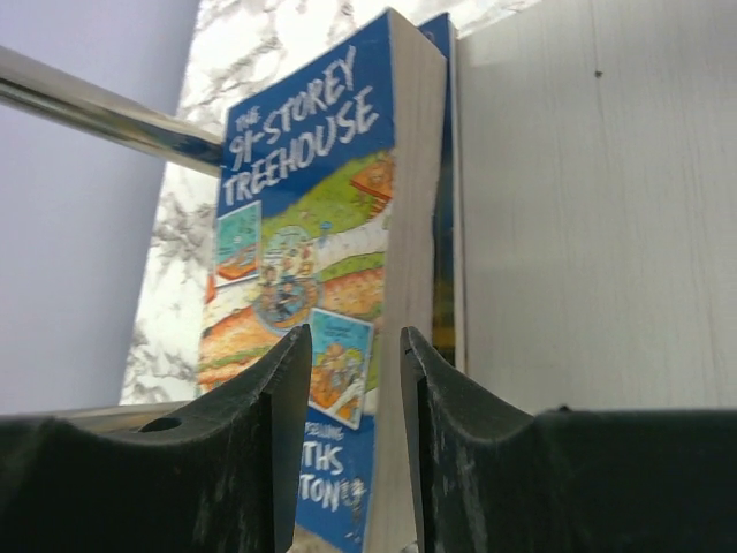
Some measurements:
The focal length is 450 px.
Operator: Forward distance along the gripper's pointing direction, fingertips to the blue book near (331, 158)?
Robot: Roughly 8.0 cm
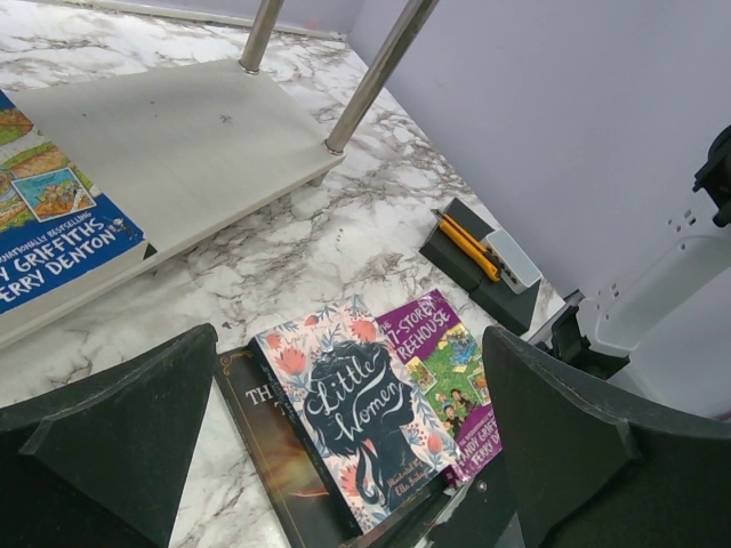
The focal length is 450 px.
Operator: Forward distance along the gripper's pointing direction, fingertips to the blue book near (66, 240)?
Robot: Roughly 13.5 cm
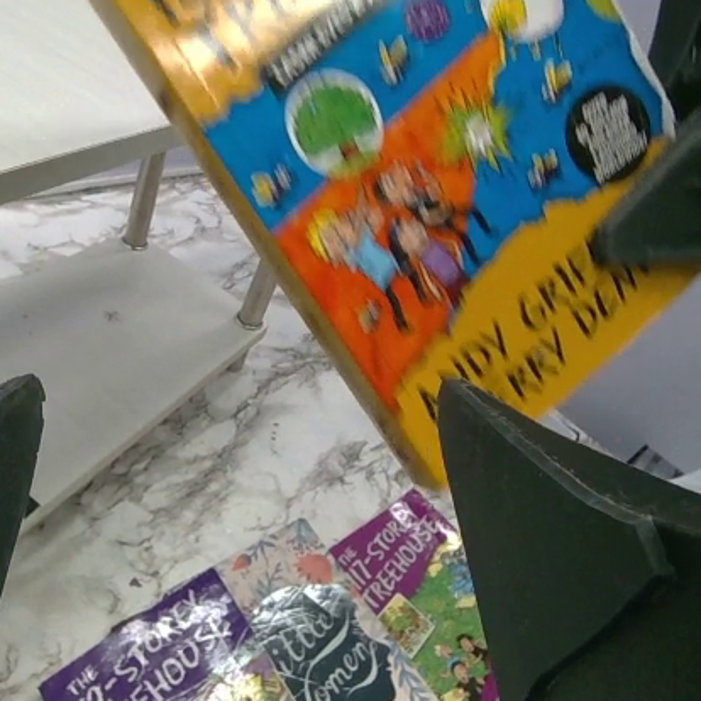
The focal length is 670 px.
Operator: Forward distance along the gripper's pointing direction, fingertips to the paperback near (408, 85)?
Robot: Roughly 9.3 cm
